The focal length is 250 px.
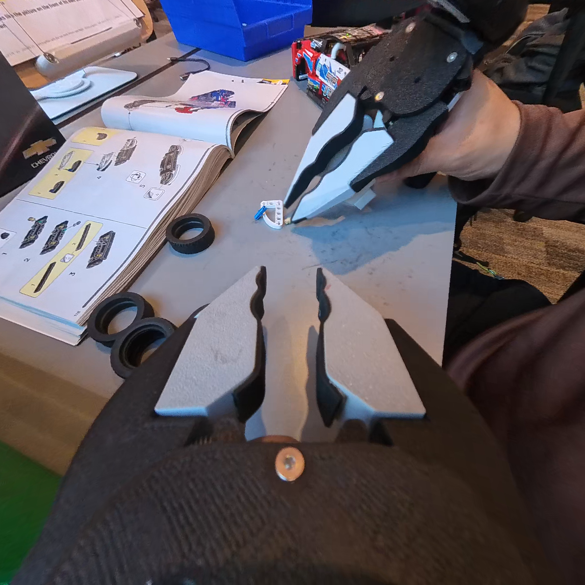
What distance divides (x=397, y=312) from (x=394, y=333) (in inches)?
4.41

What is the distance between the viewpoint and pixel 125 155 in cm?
27.9

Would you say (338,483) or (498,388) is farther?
(498,388)

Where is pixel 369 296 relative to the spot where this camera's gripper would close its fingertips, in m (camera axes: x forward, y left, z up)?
(0.047, -0.063, -0.018)

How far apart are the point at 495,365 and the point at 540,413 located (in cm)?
4.5

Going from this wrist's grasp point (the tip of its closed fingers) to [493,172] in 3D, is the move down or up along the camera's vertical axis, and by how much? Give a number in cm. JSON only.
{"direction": "up", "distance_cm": 9.0}

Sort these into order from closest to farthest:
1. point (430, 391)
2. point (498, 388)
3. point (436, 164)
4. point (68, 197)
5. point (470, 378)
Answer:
point (430, 391)
point (498, 388)
point (470, 378)
point (436, 164)
point (68, 197)

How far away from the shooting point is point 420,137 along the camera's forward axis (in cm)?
16.2

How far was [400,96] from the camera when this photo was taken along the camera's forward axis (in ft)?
0.549

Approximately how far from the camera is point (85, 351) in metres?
0.184

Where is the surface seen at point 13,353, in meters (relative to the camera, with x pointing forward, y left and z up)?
(0.185, 0.211, -0.046)

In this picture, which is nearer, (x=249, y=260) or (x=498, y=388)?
(x=498, y=388)

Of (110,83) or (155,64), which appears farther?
(155,64)

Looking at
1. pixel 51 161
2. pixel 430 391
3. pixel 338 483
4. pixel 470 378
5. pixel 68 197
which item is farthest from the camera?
pixel 51 161

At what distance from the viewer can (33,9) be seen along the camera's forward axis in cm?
33.4

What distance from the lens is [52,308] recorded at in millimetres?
192

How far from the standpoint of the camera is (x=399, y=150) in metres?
0.169

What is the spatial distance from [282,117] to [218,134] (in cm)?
12.8

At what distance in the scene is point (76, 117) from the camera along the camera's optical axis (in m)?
0.409

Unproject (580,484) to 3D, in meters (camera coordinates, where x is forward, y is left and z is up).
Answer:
(0.103, -0.121, -0.081)

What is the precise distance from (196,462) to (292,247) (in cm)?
19.8

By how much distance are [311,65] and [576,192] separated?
1.261ft

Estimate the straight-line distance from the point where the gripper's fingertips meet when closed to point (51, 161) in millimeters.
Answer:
345

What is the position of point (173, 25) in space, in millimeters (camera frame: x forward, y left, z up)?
(587, 284, 639)

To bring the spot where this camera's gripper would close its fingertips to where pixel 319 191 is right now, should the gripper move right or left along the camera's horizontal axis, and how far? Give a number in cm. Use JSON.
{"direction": "right", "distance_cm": 2.3}

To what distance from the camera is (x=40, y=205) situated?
26.0 cm

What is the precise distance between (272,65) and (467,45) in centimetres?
49.3
